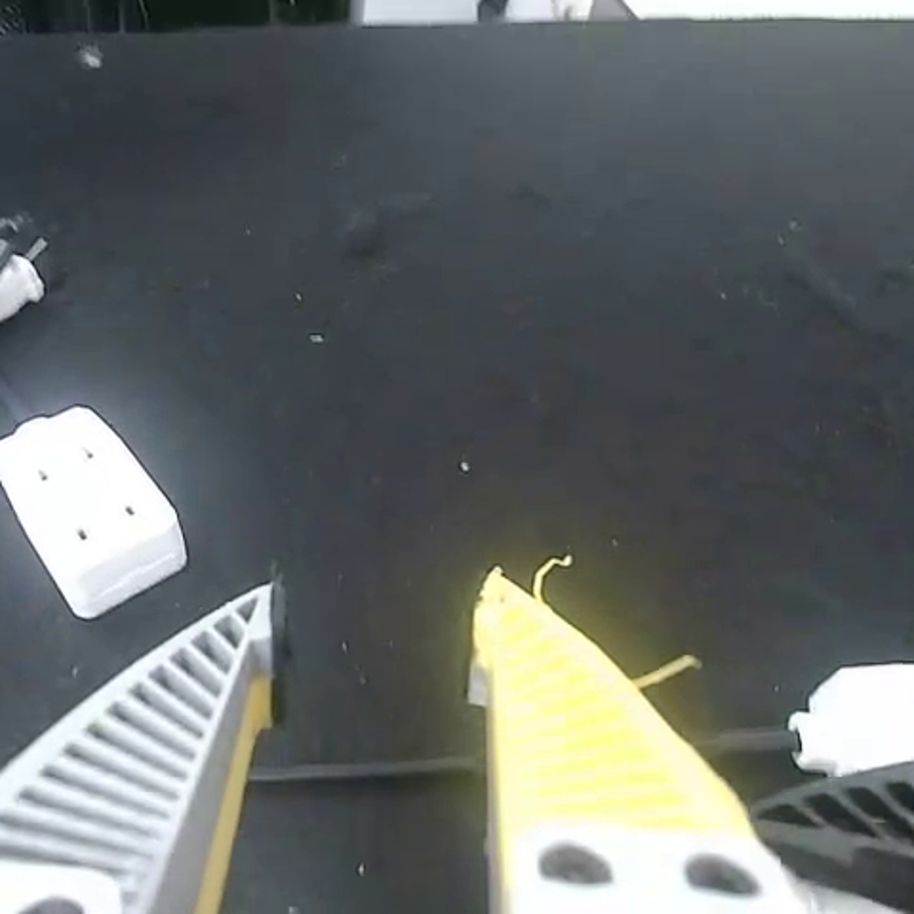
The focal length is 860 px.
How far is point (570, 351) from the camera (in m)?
0.281
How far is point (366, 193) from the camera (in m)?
0.328
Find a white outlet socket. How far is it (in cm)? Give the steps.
Position in the image: (86, 511)
Edges: (28, 540), (146, 470)
Size in the image = √((146 - 28)² + (540 - 470)²) = 137 px
Actual size ≈ 3.2 cm
Depth = focal length × actual size / size in the image = 860 × 3.2 / 137 = 20.1 cm
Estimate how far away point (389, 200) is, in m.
0.325
